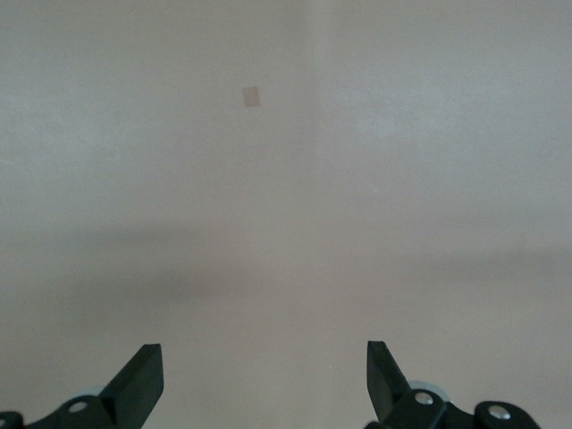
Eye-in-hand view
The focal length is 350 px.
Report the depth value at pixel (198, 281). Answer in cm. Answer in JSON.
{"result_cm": 57.8}
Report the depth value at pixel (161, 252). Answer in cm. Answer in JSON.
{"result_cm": 56.8}
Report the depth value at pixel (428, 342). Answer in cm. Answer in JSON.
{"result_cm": 60.9}
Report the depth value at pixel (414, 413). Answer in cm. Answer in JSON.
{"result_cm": 9.9}
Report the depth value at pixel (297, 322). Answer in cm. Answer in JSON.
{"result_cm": 59.5}
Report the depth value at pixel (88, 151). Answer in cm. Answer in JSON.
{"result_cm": 53.7}
